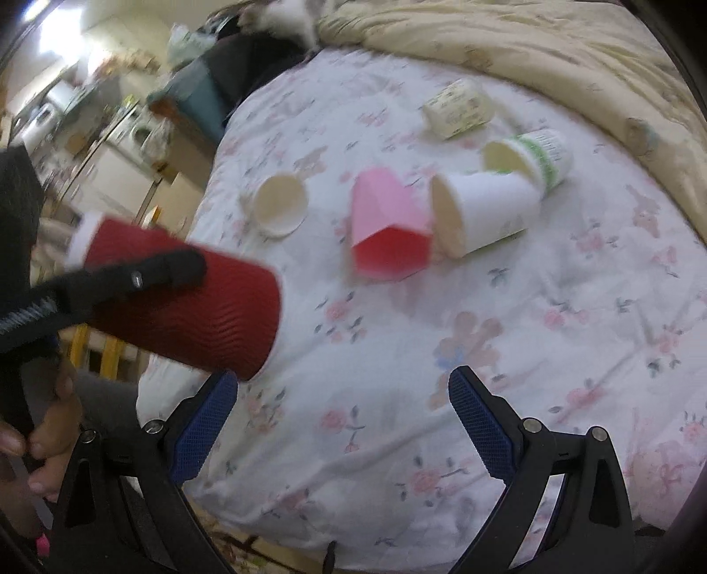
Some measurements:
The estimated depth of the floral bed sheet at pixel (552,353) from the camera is 157 millimeters.
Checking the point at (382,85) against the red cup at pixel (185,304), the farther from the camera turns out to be the point at (382,85).
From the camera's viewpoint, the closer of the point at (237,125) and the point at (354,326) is the point at (354,326).
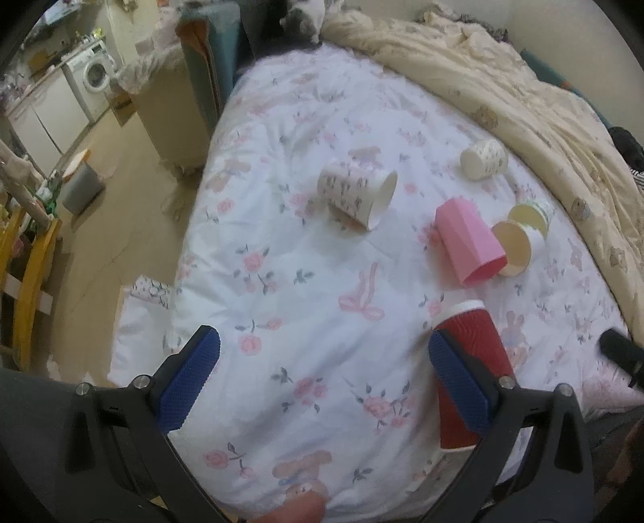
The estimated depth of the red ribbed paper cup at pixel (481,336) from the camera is 174 millimeters.
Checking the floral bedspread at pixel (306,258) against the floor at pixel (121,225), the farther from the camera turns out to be the floor.
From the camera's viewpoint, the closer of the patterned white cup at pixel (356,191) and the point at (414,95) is the patterned white cup at pixel (356,191).
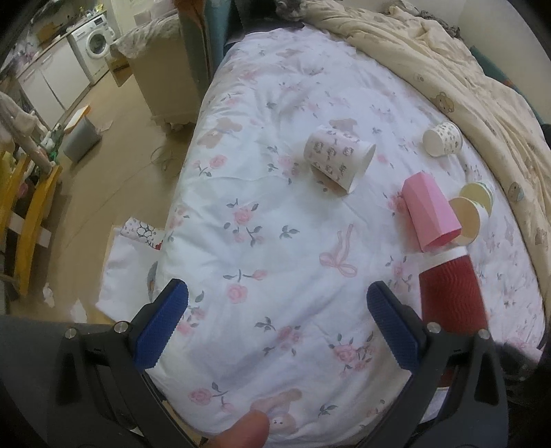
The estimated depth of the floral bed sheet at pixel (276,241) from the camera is 229 millimeters.
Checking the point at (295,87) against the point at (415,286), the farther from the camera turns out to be the point at (295,87).
